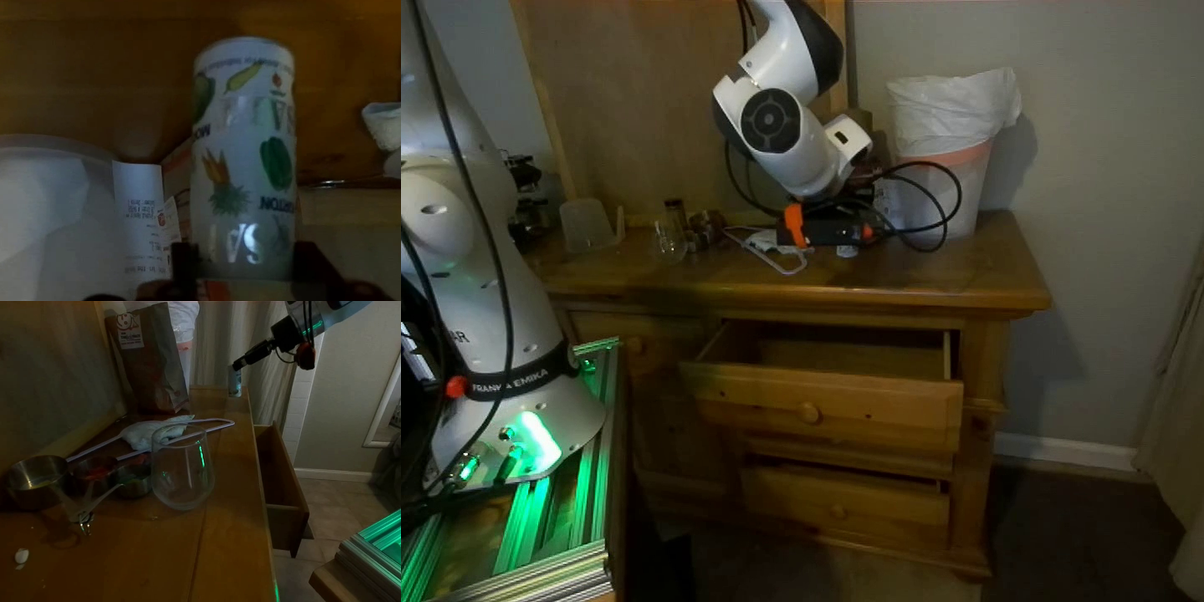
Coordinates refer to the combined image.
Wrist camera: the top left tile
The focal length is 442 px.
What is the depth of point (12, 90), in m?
0.31
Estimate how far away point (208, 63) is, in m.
0.17
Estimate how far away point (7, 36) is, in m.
0.25
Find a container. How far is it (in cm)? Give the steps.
Position in the image: (243, 160)
Edges: (243, 36), (243, 278)
Span in the image = 278 - 36 = 242 px
True span: about 8.8 cm
Distance from the camera = focal length * true span / span in the image = 442 * 8.8 / 242 = 16.1 cm
